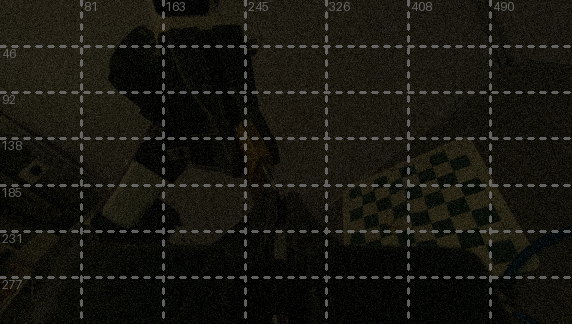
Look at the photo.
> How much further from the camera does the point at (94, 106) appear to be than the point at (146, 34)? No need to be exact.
39 centimetres
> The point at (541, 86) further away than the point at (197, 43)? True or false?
true
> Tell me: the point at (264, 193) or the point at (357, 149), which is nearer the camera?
the point at (264, 193)
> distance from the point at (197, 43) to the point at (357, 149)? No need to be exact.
70 centimetres
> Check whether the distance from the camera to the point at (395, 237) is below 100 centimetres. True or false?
true
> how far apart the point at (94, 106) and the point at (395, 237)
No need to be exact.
74 centimetres
